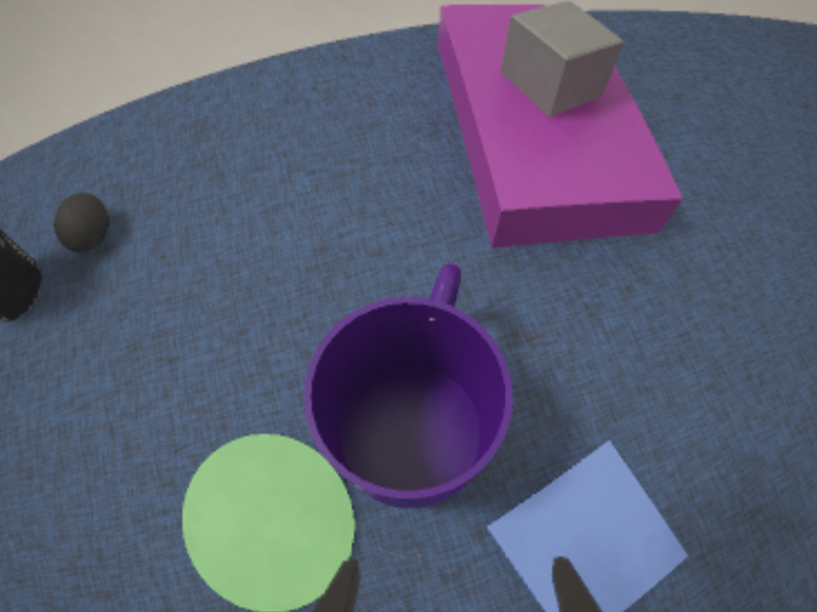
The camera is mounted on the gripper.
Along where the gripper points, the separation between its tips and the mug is 7.2 inches.
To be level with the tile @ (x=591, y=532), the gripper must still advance 5.4 inches.
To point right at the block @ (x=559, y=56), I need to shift 2.6 inches right and 6.4 inches up.
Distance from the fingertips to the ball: 13.1 inches.
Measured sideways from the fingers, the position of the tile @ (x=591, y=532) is 3.0 inches right.
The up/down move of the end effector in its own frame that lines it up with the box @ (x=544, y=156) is 3.9 inches up.
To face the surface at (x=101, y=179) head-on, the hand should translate 11.1 inches left and 4.1 inches up.
